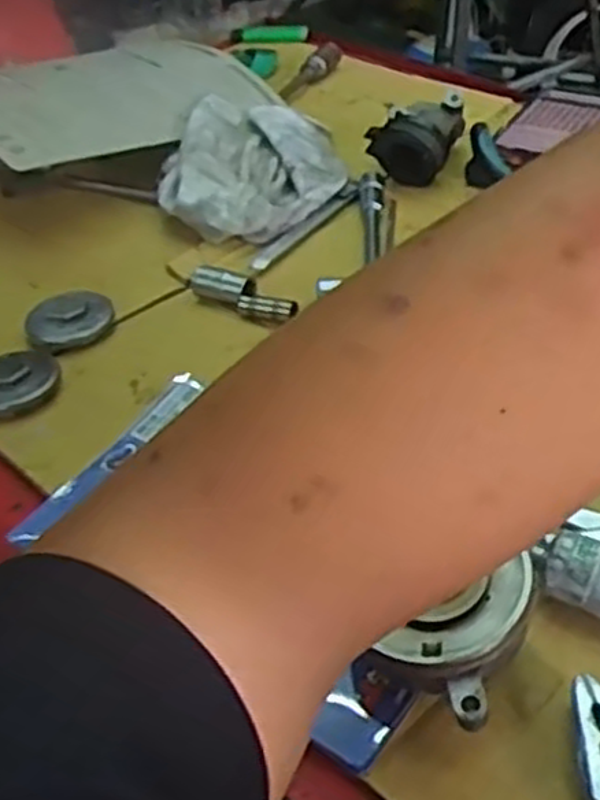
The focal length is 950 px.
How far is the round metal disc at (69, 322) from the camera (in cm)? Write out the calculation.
Edges: (24, 332), (114, 310)
Real size ≈ 5.8 cm
Apparent size = sqrt((114 - 24)^2 + (332 - 310)^2) = 93 px
Distance from the camera = focal length * real size / apparent size = 950 * 5.8 / 93 = 59.2 cm
